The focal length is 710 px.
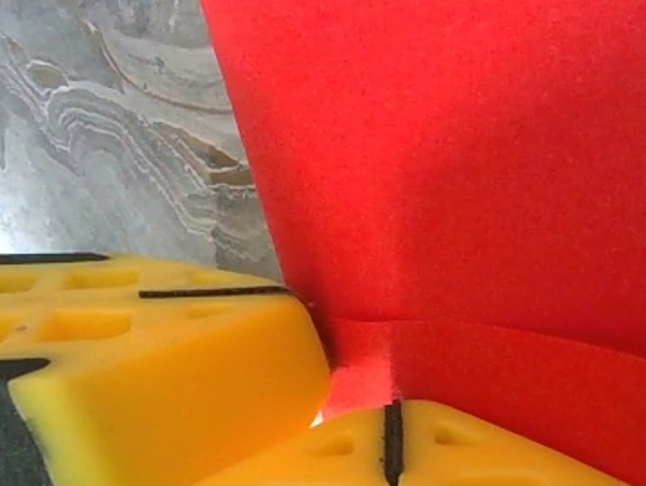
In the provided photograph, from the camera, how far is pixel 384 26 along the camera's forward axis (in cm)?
7.5

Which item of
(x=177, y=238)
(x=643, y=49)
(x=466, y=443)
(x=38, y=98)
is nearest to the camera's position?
(x=643, y=49)

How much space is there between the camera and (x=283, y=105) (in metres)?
0.093

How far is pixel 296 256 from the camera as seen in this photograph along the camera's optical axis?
0.336ft

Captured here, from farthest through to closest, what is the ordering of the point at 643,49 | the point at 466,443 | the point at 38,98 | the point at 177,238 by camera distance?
the point at 38,98
the point at 177,238
the point at 466,443
the point at 643,49

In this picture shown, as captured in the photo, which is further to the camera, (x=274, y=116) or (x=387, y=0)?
(x=274, y=116)

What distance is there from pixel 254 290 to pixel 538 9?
5.6cm

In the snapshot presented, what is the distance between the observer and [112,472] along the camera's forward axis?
0.076m

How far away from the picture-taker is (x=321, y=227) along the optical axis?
9.6cm

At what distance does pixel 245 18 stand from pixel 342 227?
31mm

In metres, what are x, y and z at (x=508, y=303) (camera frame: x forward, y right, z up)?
(0.077, 0.021, -0.007)

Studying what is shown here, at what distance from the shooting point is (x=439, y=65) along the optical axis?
7.1 cm

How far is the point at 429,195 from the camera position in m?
0.079

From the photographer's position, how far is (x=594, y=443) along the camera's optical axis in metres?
0.073

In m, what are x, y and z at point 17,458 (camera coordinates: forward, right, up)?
(0.074, -0.030, -0.021)

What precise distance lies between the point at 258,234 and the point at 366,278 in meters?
0.023

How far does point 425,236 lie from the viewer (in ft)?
0.269

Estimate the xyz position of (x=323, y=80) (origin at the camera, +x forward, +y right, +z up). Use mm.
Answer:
(85, 0, 20)

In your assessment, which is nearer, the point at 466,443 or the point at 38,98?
the point at 466,443

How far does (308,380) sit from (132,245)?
0.057 metres

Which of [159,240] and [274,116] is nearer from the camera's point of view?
[274,116]

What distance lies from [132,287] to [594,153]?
67 mm
